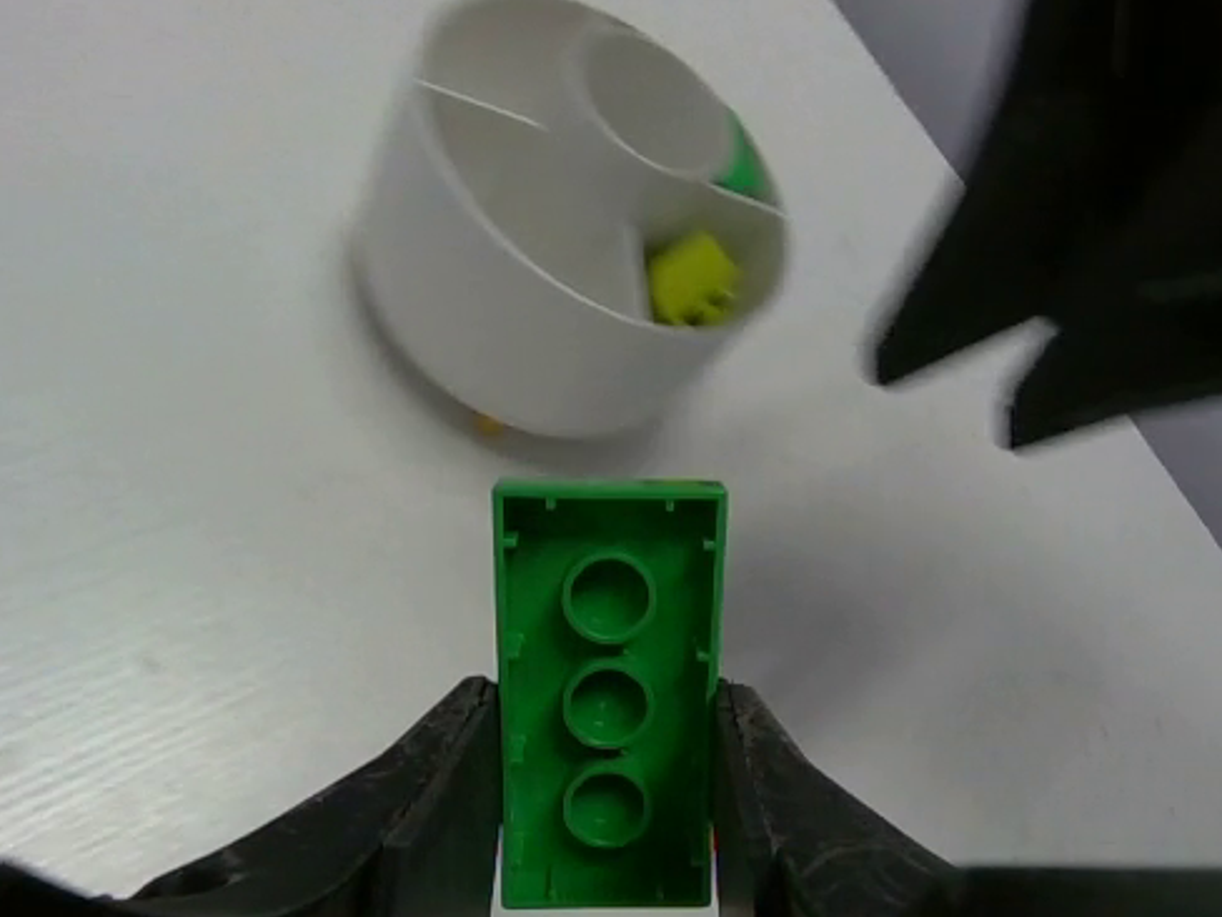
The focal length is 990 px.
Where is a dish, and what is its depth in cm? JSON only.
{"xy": [492, 286], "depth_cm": 31.1}
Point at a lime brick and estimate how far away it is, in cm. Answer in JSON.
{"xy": [697, 279], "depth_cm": 34.4}
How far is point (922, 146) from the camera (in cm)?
66.5
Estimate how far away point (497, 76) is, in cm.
37.7
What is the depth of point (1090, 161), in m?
0.223
